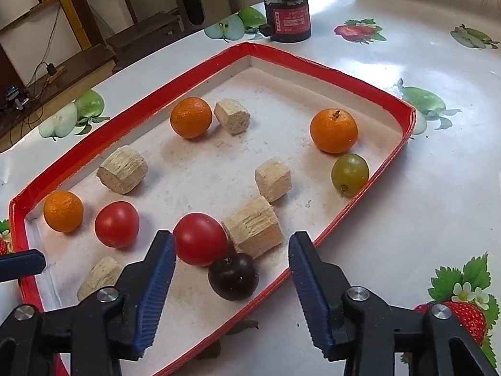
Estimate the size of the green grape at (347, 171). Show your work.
Real size: about 2.4 cm
Opposite edges: (335, 161), (363, 186)
Size in pixels = sqrt((363 - 335)^2 + (186 - 161)^2) = 38 px
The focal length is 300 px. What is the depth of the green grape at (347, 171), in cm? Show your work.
Distance = focal length * real size / size in pixels = 300 * 2.4 / 38 = 18.9 cm
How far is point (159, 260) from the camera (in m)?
0.097
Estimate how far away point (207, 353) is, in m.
0.139
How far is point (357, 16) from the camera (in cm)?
38.4
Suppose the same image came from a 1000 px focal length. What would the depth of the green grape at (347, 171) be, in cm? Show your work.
Distance = focal length * real size / size in pixels = 1000 * 2.4 / 38 = 63.2 cm
